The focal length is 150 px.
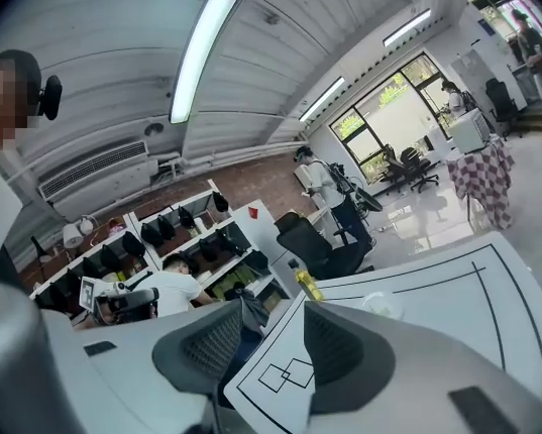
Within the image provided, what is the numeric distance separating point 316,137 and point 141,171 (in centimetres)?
488.1

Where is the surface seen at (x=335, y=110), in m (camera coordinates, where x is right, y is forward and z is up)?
(1.911, 3.888, 3.180)

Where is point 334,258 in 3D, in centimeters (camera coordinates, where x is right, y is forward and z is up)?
(70.3, 158.2, -45.7)

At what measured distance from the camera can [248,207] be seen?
6.929 ft

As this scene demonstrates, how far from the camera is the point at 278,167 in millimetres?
3973

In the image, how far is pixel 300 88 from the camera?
8.054 feet

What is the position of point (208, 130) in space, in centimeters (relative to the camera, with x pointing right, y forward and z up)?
(-104.3, 230.1, 146.4)

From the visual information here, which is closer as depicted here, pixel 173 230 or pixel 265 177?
pixel 173 230

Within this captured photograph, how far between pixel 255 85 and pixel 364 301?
2824mm

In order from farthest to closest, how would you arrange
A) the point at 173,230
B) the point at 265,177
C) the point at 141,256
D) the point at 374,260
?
the point at 265,177
the point at 374,260
the point at 173,230
the point at 141,256

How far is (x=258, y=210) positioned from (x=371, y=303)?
74.67 inches

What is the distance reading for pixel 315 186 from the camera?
189.8cm

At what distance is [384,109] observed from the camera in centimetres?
323.3

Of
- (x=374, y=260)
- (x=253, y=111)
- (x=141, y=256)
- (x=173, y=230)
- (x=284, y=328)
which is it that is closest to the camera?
(x=284, y=328)

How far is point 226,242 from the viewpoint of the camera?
1620 mm

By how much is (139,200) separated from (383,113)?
19.386 feet

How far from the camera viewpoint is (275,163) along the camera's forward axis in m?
3.99

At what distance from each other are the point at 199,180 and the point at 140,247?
5.562ft

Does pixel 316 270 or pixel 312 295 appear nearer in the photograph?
pixel 312 295

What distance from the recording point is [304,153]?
192.6 cm

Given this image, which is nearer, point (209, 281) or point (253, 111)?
point (209, 281)

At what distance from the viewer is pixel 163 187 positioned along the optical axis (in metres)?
2.13

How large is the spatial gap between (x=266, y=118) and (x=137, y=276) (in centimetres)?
345.8
